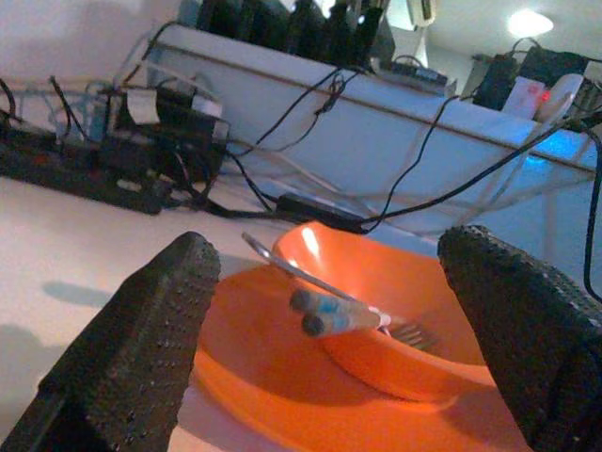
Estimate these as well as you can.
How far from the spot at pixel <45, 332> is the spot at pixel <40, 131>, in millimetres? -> About 314 millimeters.
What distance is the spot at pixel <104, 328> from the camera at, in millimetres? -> About 65 millimeters.
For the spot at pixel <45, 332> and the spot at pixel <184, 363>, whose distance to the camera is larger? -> The spot at pixel <45, 332>.
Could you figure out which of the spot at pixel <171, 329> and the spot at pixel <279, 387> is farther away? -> The spot at pixel <279, 387>.
